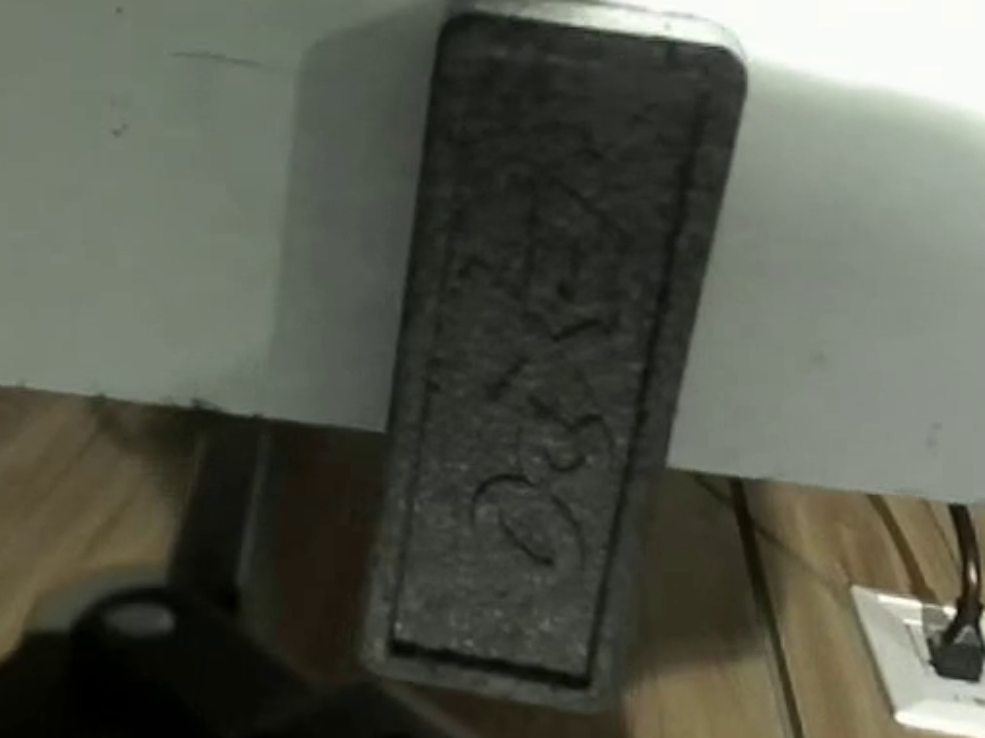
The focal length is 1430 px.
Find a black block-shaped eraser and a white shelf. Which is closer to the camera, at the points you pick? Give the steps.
Black block-shaped eraser: at (557, 343), depth ≈ 23.7 cm
White shelf: at (43, 127), depth ≈ 27.9 cm
Comparison: 23.7 < 27.9
Closer to the camera: black block-shaped eraser
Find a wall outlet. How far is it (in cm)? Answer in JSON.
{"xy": [952, 674], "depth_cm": 81.4}
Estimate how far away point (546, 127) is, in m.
0.23
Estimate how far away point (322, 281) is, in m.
0.28
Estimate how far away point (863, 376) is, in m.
0.27
